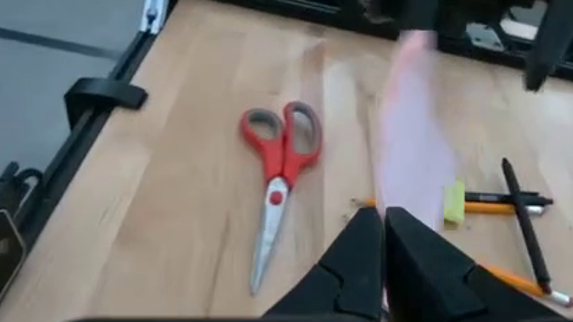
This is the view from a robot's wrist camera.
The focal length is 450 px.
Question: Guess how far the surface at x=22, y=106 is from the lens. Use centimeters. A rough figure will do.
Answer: 157 centimeters

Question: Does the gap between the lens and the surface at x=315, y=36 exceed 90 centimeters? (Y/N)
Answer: N

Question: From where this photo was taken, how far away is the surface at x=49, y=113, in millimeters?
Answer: 1569 millimeters

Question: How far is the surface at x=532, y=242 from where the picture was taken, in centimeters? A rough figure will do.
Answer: 35 centimeters

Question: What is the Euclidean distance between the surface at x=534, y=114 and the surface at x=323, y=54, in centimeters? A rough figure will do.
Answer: 27 centimeters

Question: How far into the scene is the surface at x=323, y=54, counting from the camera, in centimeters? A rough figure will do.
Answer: 54 centimeters

